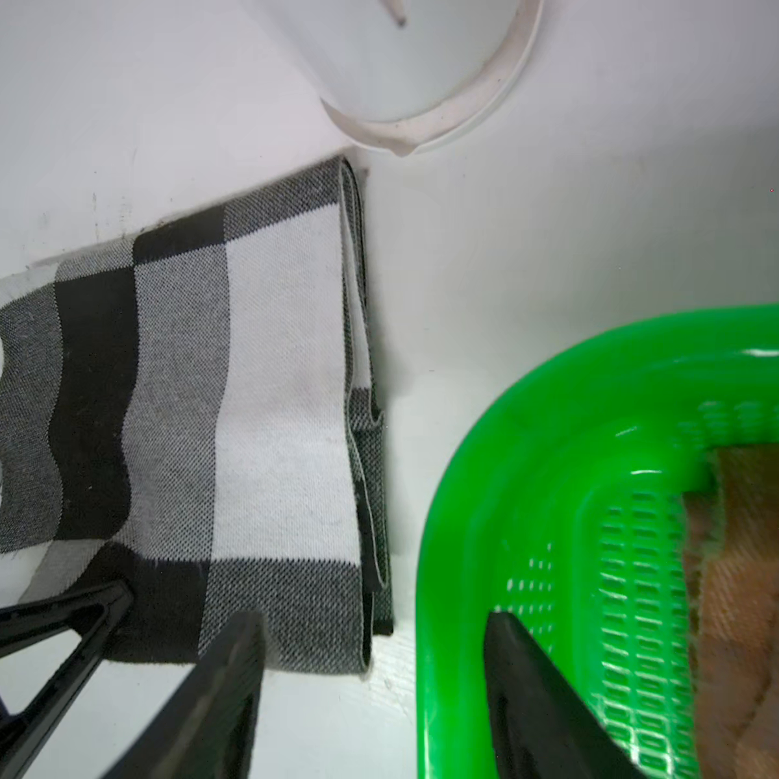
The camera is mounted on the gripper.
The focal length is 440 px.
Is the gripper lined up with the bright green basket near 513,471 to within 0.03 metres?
no
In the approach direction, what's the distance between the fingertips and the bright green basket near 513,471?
4 centimetres
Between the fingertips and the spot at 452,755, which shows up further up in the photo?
the fingertips
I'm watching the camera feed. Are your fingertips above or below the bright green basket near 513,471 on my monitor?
below
